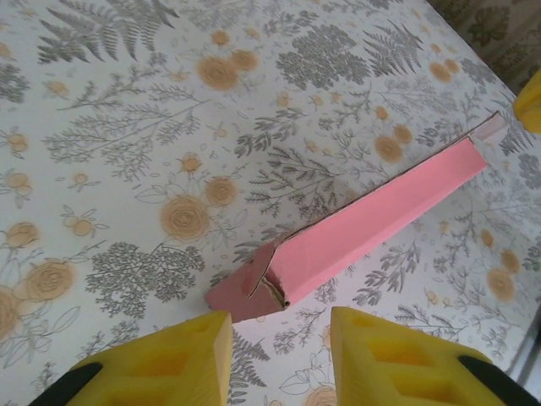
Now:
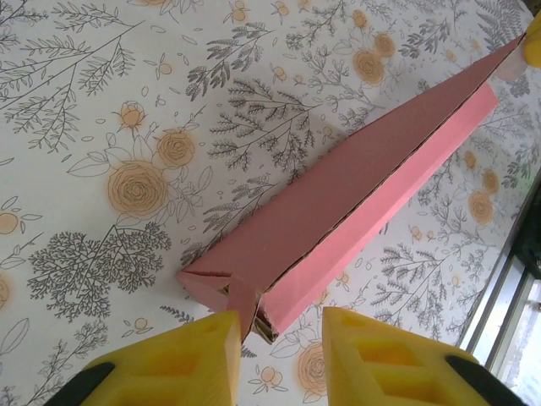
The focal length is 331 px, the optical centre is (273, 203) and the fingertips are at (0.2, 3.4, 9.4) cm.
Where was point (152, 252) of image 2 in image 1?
[188, 271]
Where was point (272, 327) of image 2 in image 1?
[285, 296]
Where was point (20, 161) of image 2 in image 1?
[104, 184]
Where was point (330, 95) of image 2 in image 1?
[353, 167]
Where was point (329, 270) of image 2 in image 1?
[339, 259]
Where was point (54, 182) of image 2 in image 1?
[124, 203]
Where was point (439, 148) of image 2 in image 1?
[433, 187]
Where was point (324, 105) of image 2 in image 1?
[347, 174]
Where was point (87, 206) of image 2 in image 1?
[144, 225]
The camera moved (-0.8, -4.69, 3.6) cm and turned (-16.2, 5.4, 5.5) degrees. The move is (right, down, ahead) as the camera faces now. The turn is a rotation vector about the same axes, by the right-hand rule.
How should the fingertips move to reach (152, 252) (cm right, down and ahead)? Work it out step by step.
Match in image 1: (188, 271)
Lens distortion: small
Without the rotation = (188, 271) rotated by (16.2, -5.4, -5.5) degrees = (158, 186)
Disparity in y = 186 − 252 = -66 px
Pixels from centre = 186 − 203 = -17 px
Depth = (focal length × move down − pixels from centre × move ahead) ÷ disparity = (331 × (-4.69) − (-17) × 3.6) ÷ (-66) = (-1552.39 − (-61.2)) ÷ (-66) = -1491.19 ÷ (-66) = 22.6 cm
Right of the camera = (x − centre x) × depth ÷ focal length = (152 − 273) × 22.6 ÷ 331 = -8.3 cm
Down from the camera = (y − centre y) × depth ÷ focal length = (252 − 203) × 22.6 ÷ 331 = 3.3 cm
From the fingertips = (right, down, depth) − fingertips = (-8.3, 3.3, 22.6) − (0.2, 3.4, 9.4) = (-8.5, -0.1, 13.2) cm
If I closed now, would that point be between the fingertips? no
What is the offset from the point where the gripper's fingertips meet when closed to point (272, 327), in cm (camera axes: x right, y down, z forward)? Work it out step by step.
Match in image 1: (285, 296)
Lens distortion: small
Without the rotation = (285, 296) rotated by (16.2, -5.4, -5.5) degrees = (258, 200)
Disparity in y = 200 − 327 = -127 px
Pixels from centre = 200 − 203 = -3 px
Depth = (focal length × move down − pixels from centre × move ahead) ÷ disparity = (331 × (-4.69) − (-3) × 3.6) ÷ (-127) = (-1552.39 − (-10.8)) ÷ (-127) = -1541.59 ÷ (-127) = 12.1 cm
Right of the camera = (x − centre x) × depth ÷ focal length = (272 − 273) × 12.1 ÷ 331 = 0.0 cm
Down from the camera = (y − centre y) × depth ÷ focal length = (327 − 203) × 12.1 ÷ 331 = 4.5 cm
From the fingertips = (right, down, depth) − fingertips = (0.0, 4.5, 12.1) − (0.2, 3.4, 9.4) = (-0.2, 1.1, 2.7) cm
If I closed now, would that point be between the fingertips? no
